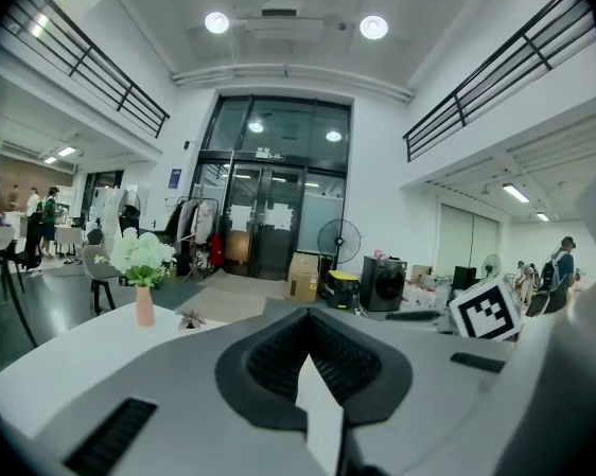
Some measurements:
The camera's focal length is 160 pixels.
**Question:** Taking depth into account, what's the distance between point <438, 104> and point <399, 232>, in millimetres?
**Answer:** 3032 millimetres

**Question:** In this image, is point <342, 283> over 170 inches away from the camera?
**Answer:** nope

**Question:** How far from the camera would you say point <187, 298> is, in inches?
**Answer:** 86.4 inches

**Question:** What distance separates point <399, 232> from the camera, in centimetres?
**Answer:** 340.7 centimetres

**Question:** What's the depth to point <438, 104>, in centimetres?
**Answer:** 198.4 centimetres

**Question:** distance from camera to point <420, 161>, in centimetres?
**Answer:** 268.6 centimetres

